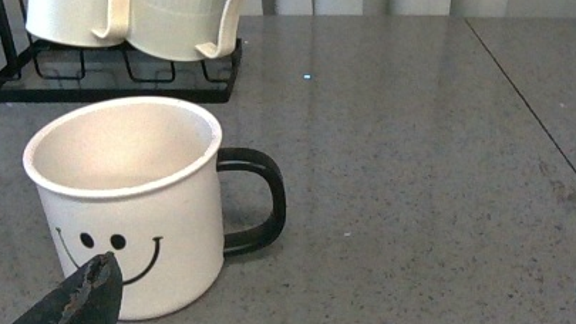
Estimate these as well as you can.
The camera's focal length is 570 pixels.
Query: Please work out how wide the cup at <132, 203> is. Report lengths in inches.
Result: about 4 inches
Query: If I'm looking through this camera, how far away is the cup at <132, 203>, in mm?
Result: about 248 millimeters
